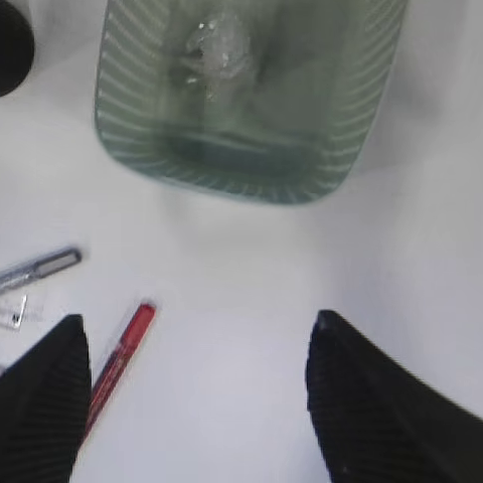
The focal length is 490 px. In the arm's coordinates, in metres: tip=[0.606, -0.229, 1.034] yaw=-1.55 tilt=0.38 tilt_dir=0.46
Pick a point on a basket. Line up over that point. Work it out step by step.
Basket: pixel (249, 171)
Spot straight below the gripper: (244, 230)
Gap right in the image ≈ 0.003 m
Gap up in the image ≈ 0.043 m
Image right, in the arm's axes = (cos(yaw), sin(yaw)) = (cos(-1.55), sin(-1.55)) = (0.021, -1.000)
Image up, in the arm's axes = (-sin(yaw), cos(yaw)) = (1.000, 0.021)
Move = gap right × image right + gap up × image up = 0.003 × (0.021, -1.000) + 0.043 × (1.000, 0.021) = (0.043, -0.002) m
New position = tip + move = (0.606, -0.229) + (0.043, -0.002) = (0.649, -0.231) m
Distance to move = √(0.043² + (-0.002)²) = 0.043 m
Already lined up (within 0.02 m)? 0.043 ≥ 0.02, so no
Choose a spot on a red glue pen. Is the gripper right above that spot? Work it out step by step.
Red glue pen: pixel (118, 366)
Spot straight below the gripper: (244, 230)
Gap right in the image ≈ -0.090 m
Gap up in the image ≈ -0.099 m
Image right, in the arm's axes = (cos(yaw), sin(yaw)) = (cos(-1.55), sin(-1.55)) = (0.021, -1.000)
Image up, in the arm's axes = (-sin(yaw), cos(yaw)) = (1.000, 0.021)
Move = gap right × image right + gap up × image up = -0.090 × (0.021, -1.000) + (-0.099) × (1.000, 0.021) = (-0.101, 0.088) m
New position = tip + move = (0.606, -0.229) + (-0.101, 0.088) = (0.505, -0.141) m
Distance to move = √((-0.101)² + 0.088²) = 0.134 m
Lined up (within 0.02 m)? 0.134 ≥ 0.02, so no
